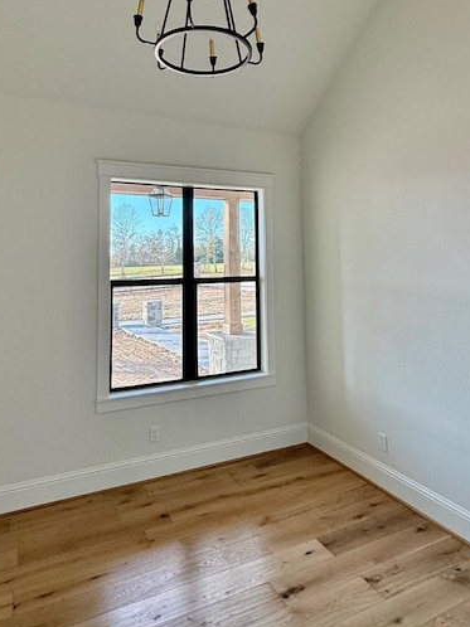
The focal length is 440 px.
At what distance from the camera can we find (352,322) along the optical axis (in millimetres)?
3440

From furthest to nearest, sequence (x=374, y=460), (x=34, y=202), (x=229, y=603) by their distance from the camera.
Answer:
(x=374, y=460) > (x=34, y=202) > (x=229, y=603)

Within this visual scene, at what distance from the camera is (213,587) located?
7.97ft

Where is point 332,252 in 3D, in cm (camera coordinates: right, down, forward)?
(78, -52, 355)

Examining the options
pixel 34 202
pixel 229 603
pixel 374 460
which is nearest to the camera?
pixel 229 603

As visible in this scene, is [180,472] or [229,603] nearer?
[229,603]

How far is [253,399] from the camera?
380 cm

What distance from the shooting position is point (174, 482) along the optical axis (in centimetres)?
342

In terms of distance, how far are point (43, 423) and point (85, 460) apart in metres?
0.40

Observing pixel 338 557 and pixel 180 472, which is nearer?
pixel 338 557

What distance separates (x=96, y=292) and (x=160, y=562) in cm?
162

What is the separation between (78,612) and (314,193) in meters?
3.07

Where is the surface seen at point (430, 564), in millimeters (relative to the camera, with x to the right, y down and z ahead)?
(1002, 1248, 2591)

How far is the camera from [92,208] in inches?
118

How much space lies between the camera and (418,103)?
264cm

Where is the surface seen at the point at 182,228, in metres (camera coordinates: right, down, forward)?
(-0.43, -0.71, 3.47)

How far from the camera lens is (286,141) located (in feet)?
12.1

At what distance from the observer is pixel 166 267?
3.44 meters

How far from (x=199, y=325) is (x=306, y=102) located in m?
2.04

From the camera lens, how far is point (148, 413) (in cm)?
339

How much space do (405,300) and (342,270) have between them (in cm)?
63

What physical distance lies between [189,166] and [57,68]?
1.14 meters

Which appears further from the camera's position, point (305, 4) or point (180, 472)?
point (180, 472)
